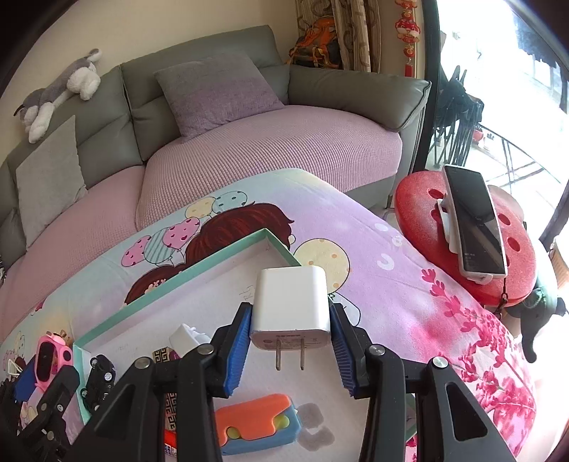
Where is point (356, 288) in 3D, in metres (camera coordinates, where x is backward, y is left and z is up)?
(-0.200, -0.065, -0.036)

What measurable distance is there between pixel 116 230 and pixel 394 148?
2.661 feet

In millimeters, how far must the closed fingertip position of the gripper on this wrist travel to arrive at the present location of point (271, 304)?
23

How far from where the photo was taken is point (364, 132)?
0.546 m

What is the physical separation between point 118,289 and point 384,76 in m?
0.968

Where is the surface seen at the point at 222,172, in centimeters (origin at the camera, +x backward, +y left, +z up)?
(-42.6, 13.9, 16.6)

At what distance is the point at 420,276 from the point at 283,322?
6.79 inches

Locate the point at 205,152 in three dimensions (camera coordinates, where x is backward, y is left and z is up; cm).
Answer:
(-48.6, 21.0, 24.9)

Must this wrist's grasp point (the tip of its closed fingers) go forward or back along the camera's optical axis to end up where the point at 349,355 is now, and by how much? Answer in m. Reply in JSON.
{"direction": "back", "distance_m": 0.054}

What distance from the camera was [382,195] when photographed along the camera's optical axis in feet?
2.352

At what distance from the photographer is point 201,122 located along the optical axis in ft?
1.972

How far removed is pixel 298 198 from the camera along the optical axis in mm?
305

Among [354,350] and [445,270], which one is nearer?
[354,350]

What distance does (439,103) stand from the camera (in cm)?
80.7

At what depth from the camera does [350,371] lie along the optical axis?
70 mm

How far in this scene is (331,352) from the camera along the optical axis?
0.546 feet

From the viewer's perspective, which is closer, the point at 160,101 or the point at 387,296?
the point at 387,296

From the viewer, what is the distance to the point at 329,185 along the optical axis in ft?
1.135

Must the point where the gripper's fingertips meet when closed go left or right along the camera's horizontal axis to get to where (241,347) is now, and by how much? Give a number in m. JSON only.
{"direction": "left", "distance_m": 0.022}

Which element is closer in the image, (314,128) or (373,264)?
(373,264)

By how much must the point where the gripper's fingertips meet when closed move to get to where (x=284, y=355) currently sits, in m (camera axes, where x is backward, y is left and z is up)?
(-0.040, 0.004, -0.051)

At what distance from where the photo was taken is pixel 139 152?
2.236 ft

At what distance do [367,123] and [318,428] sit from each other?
2.405 feet

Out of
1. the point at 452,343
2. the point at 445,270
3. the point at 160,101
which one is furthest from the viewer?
the point at 160,101

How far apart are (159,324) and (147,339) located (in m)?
0.024

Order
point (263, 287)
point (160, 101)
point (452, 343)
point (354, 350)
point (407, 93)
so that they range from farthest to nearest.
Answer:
point (160, 101), point (407, 93), point (452, 343), point (263, 287), point (354, 350)

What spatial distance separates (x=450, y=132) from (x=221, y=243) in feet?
5.620
